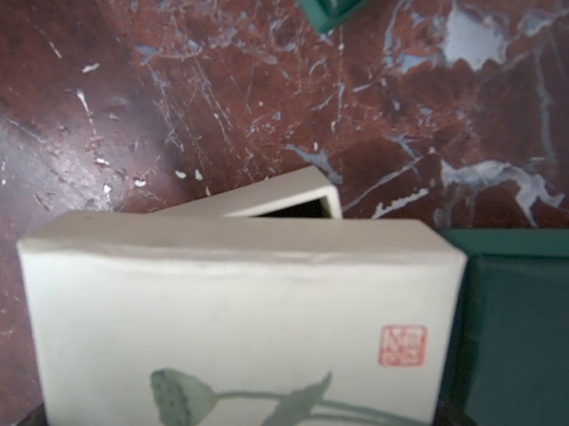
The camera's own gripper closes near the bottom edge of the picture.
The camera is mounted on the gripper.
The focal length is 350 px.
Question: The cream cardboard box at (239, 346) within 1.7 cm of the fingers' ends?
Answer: No.

